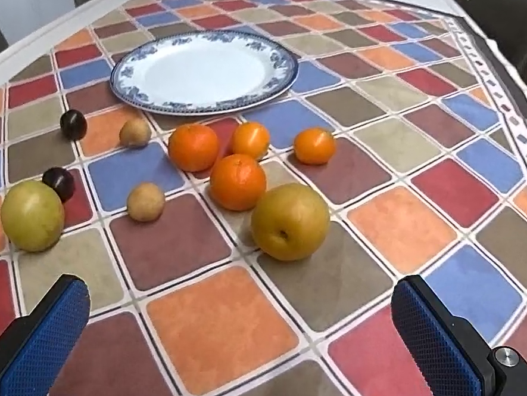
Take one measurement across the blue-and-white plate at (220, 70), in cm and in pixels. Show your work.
Physical span ≈ 21.6 cm
Opposite edges: (110, 79), (297, 66)
Apparent span = √((297 - 110)² + (79 - 66)²) = 187 px
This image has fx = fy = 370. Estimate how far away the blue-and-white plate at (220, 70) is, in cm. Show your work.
Distance = focal length × physical span / apparent span = 370 × 21.6 / 187 = 42.7 cm
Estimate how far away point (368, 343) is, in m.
0.187
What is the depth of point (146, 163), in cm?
30.6
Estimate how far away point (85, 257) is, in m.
0.232
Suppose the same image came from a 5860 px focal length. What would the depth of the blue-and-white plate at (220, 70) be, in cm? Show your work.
Distance = focal length × physical span / apparent span = 5860 × 21.6 / 187 = 676.9 cm
